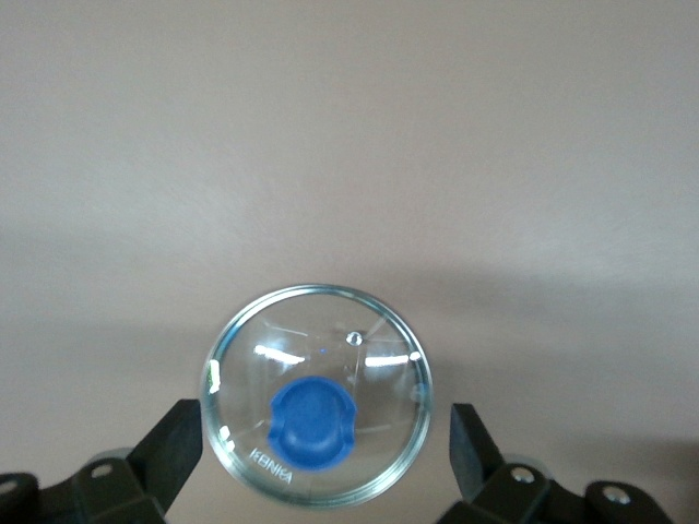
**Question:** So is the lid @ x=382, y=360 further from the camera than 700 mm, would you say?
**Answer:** no

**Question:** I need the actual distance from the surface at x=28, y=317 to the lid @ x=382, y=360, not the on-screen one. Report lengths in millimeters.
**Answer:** My estimate is 268 mm.

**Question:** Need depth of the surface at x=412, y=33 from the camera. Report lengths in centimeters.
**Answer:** I'd say 32 cm.

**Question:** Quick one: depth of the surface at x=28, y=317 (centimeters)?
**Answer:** I'd say 31 cm.

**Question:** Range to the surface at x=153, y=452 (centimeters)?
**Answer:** Around 12 cm.

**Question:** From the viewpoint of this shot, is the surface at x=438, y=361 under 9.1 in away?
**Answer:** no

